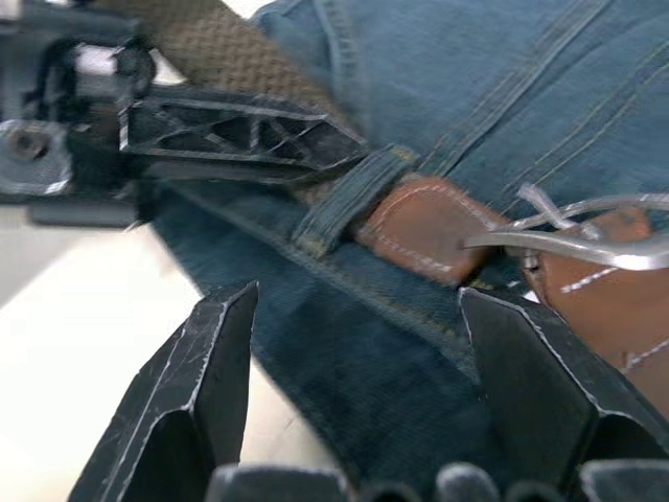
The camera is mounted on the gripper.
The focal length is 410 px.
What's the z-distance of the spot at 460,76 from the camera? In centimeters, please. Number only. 16.4
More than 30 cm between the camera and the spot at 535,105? no
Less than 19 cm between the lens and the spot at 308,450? yes
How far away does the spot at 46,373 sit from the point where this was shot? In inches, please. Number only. 5.7
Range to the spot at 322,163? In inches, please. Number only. 5.4
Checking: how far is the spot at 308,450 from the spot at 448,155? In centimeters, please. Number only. 10.4
